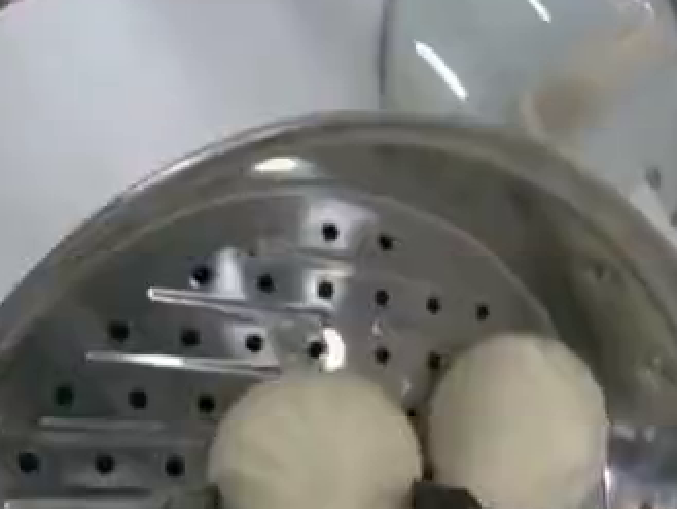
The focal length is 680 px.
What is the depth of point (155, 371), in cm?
24.2
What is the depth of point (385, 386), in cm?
27.5
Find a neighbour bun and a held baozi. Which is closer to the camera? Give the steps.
Neighbour bun: at (515, 421), depth ~ 25.2 cm
Held baozi: at (313, 454), depth ~ 19.0 cm
Depths: 19.0 < 25.2
Closer to the camera: held baozi
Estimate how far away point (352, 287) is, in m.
0.271
